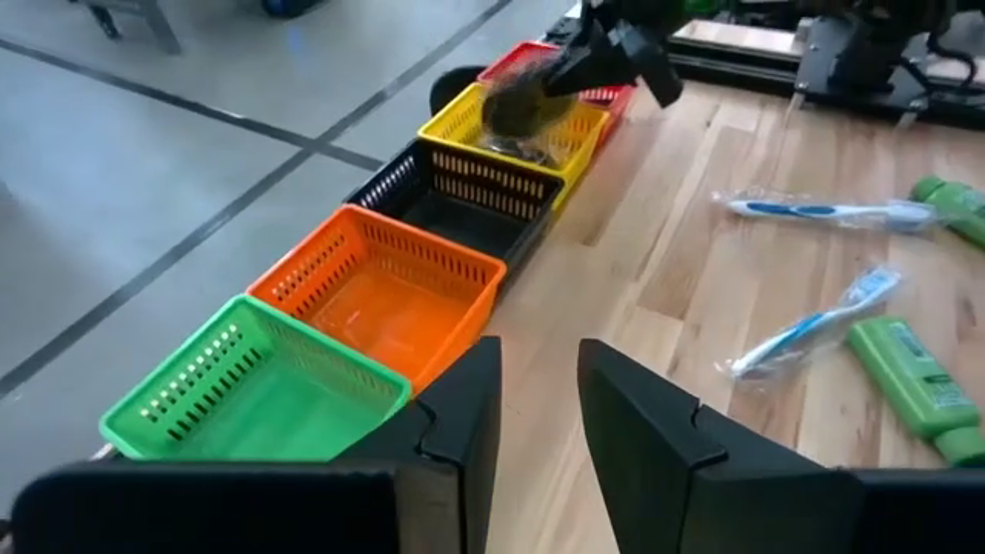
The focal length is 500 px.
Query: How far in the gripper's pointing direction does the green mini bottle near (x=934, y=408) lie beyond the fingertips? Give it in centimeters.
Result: 16 centimeters
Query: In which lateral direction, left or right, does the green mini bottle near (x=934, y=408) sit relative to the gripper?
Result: right
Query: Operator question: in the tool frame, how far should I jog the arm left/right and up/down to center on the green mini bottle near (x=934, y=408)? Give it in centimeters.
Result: right 26 centimeters, then down 12 centimeters
